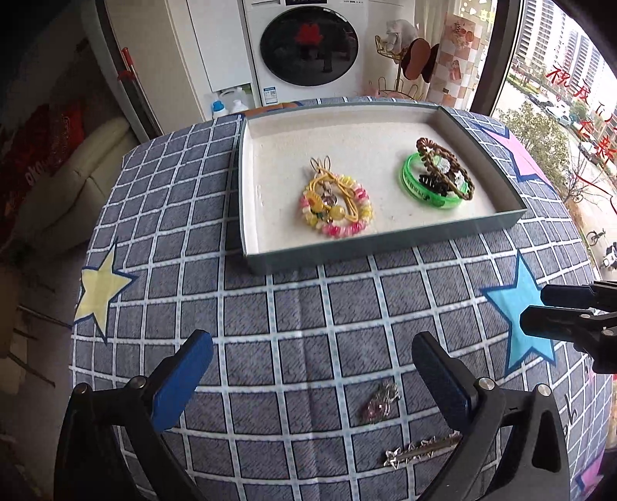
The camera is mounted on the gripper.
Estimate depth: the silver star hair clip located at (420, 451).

12.2 centimetres

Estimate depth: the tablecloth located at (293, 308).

18.1 centimetres

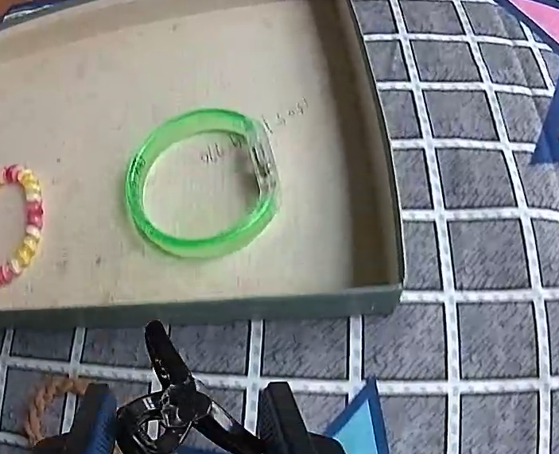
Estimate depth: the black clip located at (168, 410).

11.8 centimetres

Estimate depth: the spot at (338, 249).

22.1 centimetres

